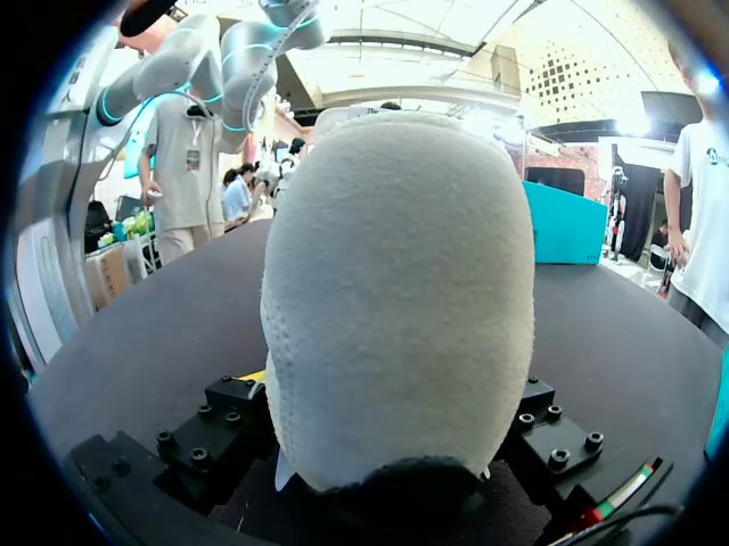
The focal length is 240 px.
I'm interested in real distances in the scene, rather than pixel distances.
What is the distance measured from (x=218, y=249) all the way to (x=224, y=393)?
0.486 metres

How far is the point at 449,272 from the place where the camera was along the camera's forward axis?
45mm

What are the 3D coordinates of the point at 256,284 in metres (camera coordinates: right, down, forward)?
(-0.153, 0.006, 0.268)

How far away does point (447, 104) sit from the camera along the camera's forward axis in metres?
4.852

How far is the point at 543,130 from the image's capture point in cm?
414.9

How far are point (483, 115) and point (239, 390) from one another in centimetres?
692.1

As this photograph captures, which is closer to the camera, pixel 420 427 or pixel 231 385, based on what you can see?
pixel 420 427

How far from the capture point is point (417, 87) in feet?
15.194

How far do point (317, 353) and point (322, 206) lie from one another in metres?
0.030

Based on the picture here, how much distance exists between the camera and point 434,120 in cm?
4.9

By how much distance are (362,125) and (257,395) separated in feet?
0.284

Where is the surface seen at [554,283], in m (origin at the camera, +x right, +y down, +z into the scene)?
(0.251, 0.006, 0.283)

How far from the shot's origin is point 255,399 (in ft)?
0.210

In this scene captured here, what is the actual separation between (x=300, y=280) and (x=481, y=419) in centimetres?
5.0

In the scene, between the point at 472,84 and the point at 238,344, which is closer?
the point at 238,344

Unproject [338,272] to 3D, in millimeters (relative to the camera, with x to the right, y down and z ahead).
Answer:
(-8, -1, 46)

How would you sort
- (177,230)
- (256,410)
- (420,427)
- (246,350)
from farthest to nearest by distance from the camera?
1. (177,230)
2. (246,350)
3. (256,410)
4. (420,427)

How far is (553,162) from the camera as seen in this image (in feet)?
14.245

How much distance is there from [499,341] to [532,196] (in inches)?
14.88

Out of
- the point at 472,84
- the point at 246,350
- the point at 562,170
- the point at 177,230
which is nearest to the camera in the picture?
the point at 246,350

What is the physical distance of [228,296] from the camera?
0.237 m

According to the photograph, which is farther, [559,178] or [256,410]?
[559,178]

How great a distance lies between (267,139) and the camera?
3.965 metres
